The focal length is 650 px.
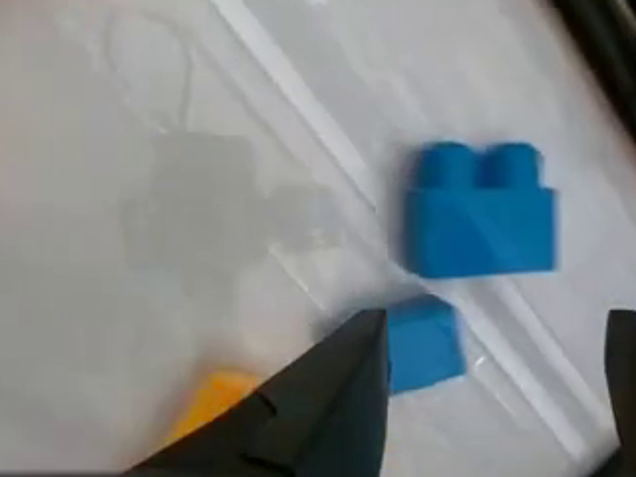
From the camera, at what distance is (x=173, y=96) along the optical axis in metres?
0.281

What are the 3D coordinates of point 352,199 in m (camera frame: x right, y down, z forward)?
(0.017, -0.018, 0.296)

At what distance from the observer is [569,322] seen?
318mm

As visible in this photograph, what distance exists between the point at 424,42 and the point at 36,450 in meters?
0.240

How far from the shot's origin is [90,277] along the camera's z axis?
0.285 metres

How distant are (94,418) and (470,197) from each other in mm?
184

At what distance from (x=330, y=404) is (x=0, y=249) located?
24.3 cm

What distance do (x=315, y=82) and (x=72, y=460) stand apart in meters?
0.190

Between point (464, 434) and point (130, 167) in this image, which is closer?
point (130, 167)

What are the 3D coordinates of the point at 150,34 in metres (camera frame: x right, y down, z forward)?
(-0.067, -0.083, 0.277)

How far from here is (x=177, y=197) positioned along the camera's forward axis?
28.6cm

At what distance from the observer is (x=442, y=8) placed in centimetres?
29.2

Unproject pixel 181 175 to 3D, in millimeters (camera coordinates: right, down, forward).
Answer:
(-55, -26, 285)

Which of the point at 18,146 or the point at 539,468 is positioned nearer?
the point at 18,146

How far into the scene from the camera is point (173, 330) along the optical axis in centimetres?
29.1

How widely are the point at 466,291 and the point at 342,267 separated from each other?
6.2cm

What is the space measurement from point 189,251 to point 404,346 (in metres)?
0.100

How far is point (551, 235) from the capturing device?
0.908 ft

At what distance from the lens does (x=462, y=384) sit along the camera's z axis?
0.313m

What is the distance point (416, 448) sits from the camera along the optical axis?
313mm
